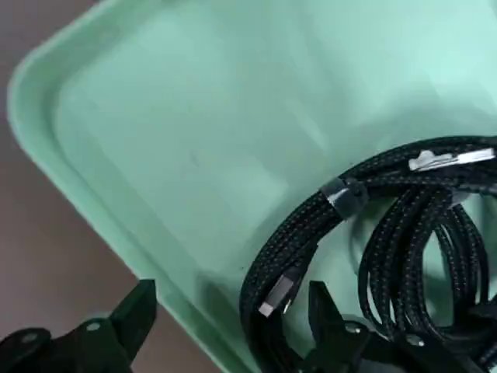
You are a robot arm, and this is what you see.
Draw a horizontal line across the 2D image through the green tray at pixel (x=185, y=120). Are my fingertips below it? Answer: yes
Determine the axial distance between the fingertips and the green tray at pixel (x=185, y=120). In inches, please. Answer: 0.9
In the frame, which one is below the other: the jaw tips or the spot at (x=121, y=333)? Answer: the spot at (x=121, y=333)
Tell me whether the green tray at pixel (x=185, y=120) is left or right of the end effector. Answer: left
